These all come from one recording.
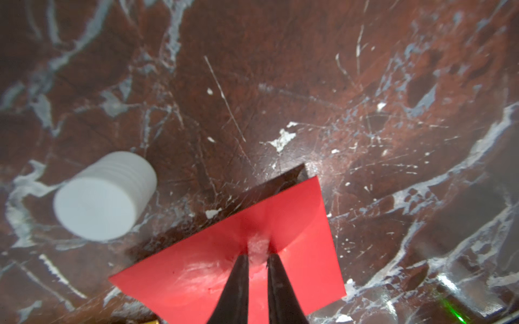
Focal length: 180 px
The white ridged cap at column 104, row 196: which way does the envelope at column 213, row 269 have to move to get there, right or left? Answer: Left
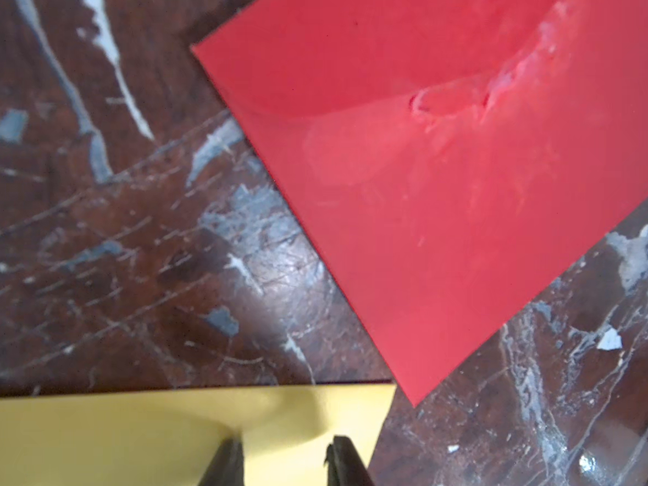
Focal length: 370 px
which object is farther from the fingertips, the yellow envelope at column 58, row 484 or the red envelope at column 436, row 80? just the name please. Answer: The red envelope
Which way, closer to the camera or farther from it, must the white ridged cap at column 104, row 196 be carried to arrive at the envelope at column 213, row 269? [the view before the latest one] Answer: Farther
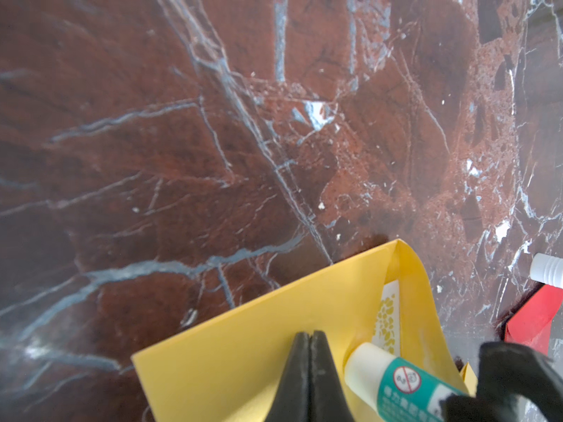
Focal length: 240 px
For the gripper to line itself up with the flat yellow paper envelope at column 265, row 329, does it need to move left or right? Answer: Left
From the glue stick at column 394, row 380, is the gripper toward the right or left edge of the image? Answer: Left
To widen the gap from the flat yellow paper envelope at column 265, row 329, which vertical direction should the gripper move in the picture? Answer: Down
